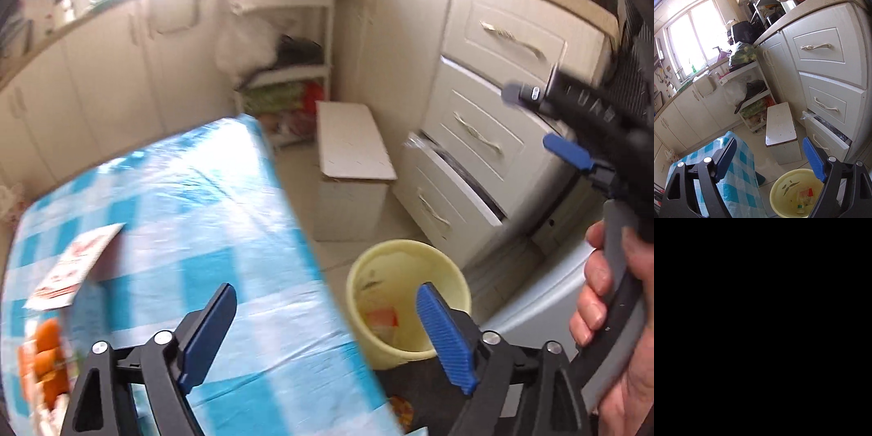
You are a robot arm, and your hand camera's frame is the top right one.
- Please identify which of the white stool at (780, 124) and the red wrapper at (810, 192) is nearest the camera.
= red wrapper
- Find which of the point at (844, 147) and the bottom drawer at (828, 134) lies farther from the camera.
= bottom drawer at (828, 134)
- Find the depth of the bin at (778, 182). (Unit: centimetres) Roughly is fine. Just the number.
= 33
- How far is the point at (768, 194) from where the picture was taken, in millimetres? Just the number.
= 479
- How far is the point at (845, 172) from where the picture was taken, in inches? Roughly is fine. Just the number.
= 2
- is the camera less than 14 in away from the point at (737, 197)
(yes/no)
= Yes
